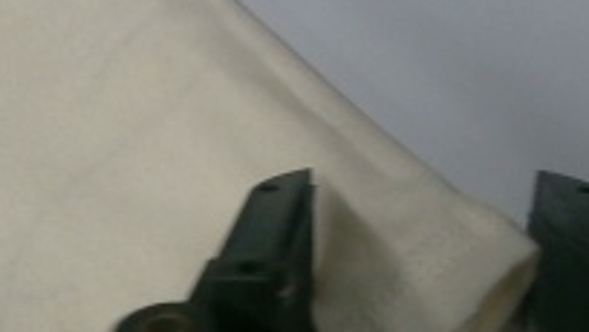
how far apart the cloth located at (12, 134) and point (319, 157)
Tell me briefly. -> About 2.9 in, straight-line.
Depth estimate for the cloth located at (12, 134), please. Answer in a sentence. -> The depth is 5.9 in.
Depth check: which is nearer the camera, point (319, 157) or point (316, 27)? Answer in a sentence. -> That's point (319, 157).
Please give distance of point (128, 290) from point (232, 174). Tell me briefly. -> Estimated: 1.2 in.
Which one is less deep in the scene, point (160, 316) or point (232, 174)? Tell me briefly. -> Should be point (160, 316).
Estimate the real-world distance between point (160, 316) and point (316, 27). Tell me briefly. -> Roughly 3.5 in in a straight line.
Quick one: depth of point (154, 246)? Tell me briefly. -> About 4.9 in.
